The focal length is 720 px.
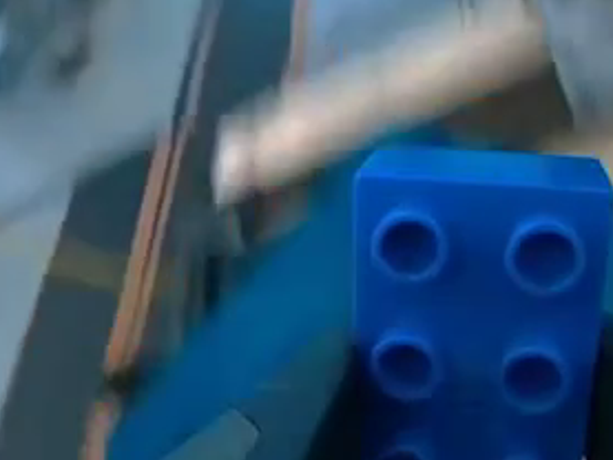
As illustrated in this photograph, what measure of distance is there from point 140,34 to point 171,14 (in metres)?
0.195

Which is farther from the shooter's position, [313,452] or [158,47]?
[158,47]

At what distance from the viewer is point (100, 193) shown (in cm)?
258.5

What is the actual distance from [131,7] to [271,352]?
3.404 meters

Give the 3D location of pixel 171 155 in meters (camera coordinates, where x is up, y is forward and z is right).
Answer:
(0.242, 2.425, -0.430)

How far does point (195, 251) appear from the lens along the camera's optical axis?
519mm

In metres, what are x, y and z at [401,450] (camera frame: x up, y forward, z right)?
(-0.029, 0.092, 0.012)

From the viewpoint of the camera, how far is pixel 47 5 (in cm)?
421.7

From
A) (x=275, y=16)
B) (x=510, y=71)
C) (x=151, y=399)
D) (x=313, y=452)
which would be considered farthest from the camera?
(x=275, y=16)

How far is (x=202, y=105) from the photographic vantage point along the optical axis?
8.241 feet

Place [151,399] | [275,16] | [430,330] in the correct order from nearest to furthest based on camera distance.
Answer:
[430,330] → [151,399] → [275,16]

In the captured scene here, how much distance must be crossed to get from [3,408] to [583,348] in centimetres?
233.5

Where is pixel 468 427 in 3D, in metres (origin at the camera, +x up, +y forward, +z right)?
(-0.026, 0.090, 0.021)

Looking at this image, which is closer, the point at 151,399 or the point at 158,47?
the point at 151,399

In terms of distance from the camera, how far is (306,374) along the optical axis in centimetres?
8.5

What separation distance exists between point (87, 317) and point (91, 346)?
0.123 meters

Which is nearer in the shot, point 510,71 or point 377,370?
point 377,370

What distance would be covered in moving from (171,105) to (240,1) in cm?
52.4

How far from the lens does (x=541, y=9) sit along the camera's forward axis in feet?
1.435

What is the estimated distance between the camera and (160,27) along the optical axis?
3159 mm

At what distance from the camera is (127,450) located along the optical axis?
38.7 centimetres

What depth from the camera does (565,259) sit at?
0.270 feet

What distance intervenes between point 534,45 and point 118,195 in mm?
2205
